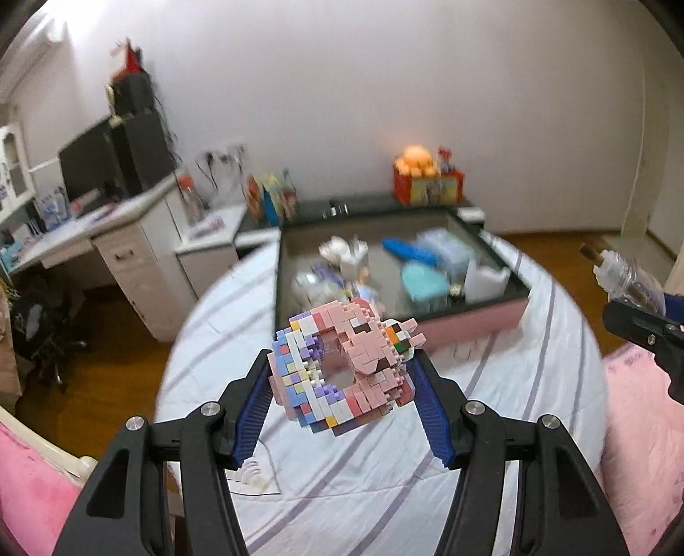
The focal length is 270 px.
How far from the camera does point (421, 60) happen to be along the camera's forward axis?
1.00 m

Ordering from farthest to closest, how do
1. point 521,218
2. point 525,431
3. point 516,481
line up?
point 521,218
point 516,481
point 525,431

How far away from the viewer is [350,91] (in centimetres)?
109.8

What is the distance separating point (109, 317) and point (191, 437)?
2.10 m

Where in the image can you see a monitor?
(87, 160)

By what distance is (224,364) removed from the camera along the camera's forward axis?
0.906ft

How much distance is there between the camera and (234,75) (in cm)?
96.5

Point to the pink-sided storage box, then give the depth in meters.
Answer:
(475, 323), 0.260 meters

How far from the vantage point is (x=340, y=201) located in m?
1.36

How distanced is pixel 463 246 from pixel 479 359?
6.74 inches

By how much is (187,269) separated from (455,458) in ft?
4.37

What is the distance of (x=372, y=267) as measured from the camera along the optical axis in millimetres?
393

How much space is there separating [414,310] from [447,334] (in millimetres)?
63

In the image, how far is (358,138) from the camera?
4.101ft

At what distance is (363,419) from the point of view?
0.09 m

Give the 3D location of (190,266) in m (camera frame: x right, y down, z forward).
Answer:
(-0.706, -0.055, 1.143)

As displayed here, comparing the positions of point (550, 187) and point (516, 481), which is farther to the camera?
point (550, 187)

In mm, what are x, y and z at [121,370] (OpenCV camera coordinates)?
(-1190, 494, 1060)
